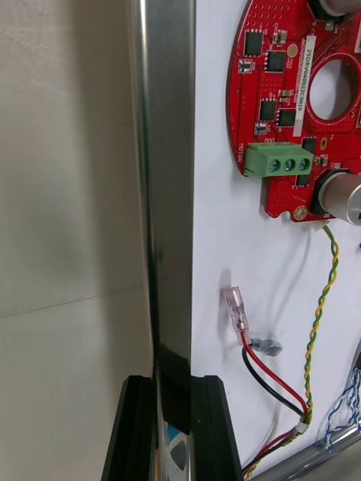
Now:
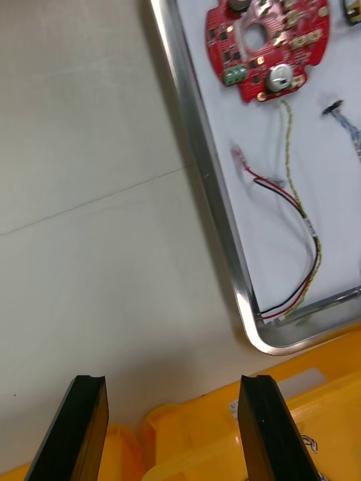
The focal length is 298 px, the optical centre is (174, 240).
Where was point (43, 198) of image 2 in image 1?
out of view
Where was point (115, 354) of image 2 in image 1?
out of view
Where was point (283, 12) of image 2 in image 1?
out of view
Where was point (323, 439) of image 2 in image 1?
out of view
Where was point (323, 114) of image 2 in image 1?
out of view
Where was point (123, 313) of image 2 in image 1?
out of view
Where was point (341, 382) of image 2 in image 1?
out of view
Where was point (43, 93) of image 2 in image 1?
out of view
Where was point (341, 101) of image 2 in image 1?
out of view
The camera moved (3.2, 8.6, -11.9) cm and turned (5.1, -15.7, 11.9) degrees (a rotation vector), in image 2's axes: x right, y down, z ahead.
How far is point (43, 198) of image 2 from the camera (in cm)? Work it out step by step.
In image 1: out of view, so can't triangulate
Estimated depth: about 23.3 cm
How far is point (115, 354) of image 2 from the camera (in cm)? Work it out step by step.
In image 1: out of view, so can't triangulate
Estimated depth: about 27.7 cm
